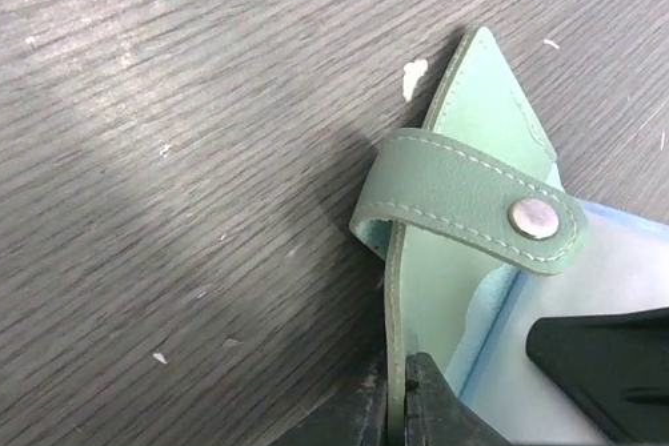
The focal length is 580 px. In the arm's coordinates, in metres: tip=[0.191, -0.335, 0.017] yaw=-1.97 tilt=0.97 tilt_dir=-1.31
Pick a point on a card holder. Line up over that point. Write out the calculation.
Card holder: pixel (468, 216)
Where the gripper would land: (380, 355)
Gap right in the image ≈ -0.008 m (measured in the arm's xy plane; from this camera angle, the point appears right of the landing spot)
Gap up in the image ≈ 0.043 m
Image right, in the arm's axes = (cos(yaw), sin(yaw)) = (cos(-1.97), sin(-1.97)) = (-0.389, -0.921)
Image up, in the arm's axes = (-sin(yaw), cos(yaw)) = (0.921, -0.389)
Move = gap right * image right + gap up * image up = -0.008 * (-0.389, -0.921) + 0.043 * (0.921, -0.389) = (0.043, -0.009) m
Goal = tip + move = (0.191, -0.335) + (0.043, -0.009) = (0.234, -0.344) m
Length of the move = sqrt(0.043^2 + (-0.009)^2) = 0.044 m
Lined up already (within 0.02 m)? 0.044 >= 0.02, so no
